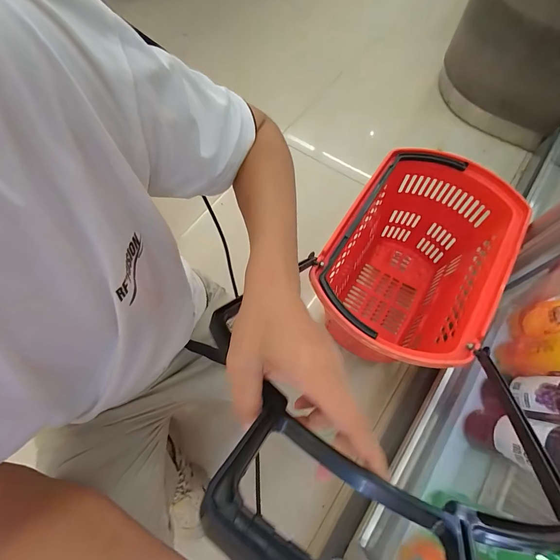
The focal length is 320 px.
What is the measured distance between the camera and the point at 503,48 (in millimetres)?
976

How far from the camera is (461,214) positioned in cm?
76.4

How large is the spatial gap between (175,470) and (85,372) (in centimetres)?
50.5

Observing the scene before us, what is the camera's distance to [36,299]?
0.694 ft

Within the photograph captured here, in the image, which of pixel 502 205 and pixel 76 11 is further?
pixel 502 205

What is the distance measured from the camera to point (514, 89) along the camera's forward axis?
1.048 meters

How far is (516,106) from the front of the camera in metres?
1.085

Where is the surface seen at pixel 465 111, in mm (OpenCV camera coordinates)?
(699, -635, 1199)

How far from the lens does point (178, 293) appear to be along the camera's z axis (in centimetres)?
38.6

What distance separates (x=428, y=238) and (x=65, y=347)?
2.843 feet

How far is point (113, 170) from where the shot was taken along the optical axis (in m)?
0.225

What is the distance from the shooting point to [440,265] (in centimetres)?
89.7

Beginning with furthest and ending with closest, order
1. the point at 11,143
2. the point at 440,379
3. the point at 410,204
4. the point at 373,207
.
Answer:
the point at 410,204 → the point at 373,207 → the point at 440,379 → the point at 11,143

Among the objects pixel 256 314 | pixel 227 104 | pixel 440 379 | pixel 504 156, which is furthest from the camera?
pixel 504 156

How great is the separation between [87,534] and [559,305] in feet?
2.648

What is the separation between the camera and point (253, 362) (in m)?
0.234

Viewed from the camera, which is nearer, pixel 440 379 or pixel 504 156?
pixel 440 379

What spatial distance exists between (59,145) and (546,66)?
131.0 centimetres

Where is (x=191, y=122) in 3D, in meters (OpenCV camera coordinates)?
(-0.071, -0.127, 0.256)

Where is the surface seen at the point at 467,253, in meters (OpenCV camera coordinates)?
(0.445, -0.063, 0.754)

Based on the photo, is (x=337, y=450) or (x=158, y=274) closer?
(x=337, y=450)

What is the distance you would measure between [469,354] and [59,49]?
61.8 cm

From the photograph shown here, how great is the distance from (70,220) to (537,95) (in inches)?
54.42
